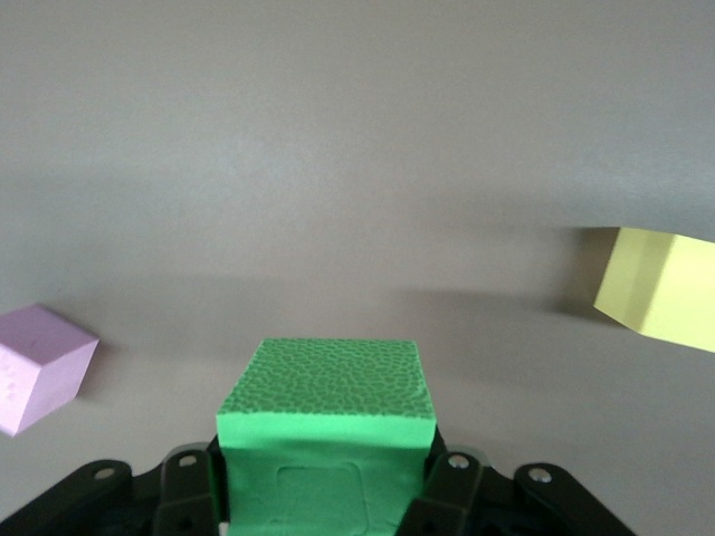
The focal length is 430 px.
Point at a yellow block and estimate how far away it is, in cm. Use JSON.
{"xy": [656, 289], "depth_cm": 24.6}
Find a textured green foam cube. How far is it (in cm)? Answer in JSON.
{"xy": [326, 421], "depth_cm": 12.3}
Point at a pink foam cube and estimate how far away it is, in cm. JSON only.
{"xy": [46, 352], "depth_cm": 31.4}
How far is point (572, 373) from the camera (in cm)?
32.2
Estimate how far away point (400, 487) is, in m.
0.13
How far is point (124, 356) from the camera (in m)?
0.36
